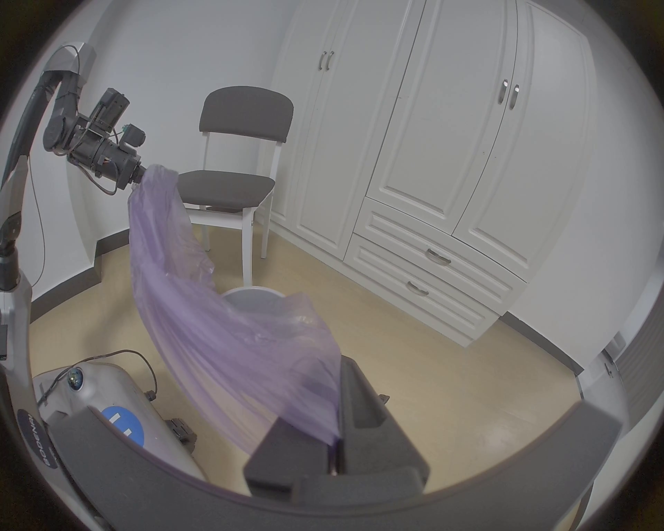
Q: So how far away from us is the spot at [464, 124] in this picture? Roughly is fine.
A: Approximately 44 cm.
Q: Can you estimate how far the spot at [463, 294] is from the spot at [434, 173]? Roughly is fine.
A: Approximately 51 cm.
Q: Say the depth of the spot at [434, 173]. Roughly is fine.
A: Approximately 57 cm.
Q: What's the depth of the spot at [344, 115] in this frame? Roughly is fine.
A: Approximately 65 cm.
